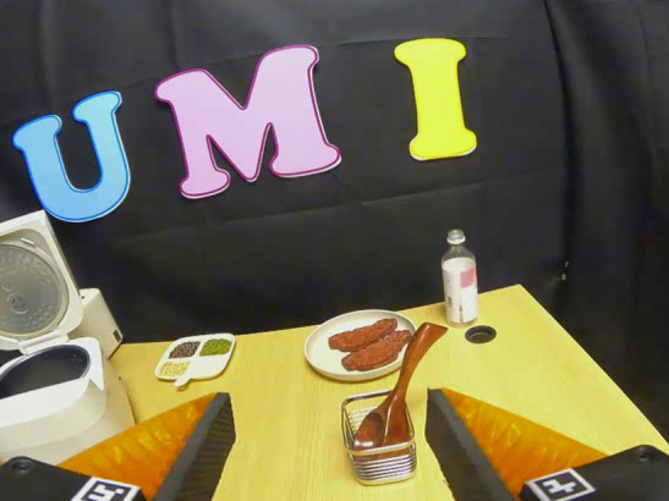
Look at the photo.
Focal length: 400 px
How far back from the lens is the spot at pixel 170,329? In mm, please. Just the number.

917

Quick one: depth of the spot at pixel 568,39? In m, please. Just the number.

0.683

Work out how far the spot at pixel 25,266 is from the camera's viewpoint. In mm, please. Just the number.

487

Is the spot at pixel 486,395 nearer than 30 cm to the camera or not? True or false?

False.

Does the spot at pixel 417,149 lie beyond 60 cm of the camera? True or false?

True.

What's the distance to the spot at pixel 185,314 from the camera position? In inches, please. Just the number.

35.6

